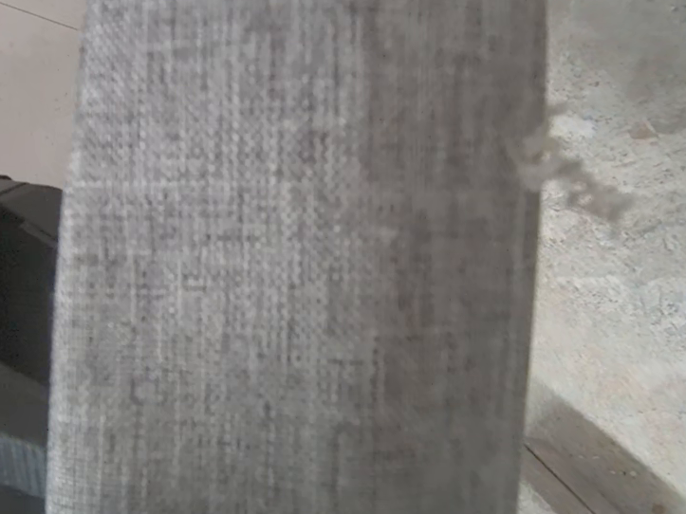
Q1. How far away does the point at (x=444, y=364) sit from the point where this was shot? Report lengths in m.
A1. 0.072 m.

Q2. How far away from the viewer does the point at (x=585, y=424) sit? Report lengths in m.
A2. 0.261 m.

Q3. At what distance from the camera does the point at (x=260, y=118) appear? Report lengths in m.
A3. 0.064 m.

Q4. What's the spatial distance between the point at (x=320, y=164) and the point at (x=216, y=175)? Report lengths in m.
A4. 0.011 m.

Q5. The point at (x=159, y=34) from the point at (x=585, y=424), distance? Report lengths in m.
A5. 0.239 m.

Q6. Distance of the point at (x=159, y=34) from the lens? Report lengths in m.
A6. 0.064 m.

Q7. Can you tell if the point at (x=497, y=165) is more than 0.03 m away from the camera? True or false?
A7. True.

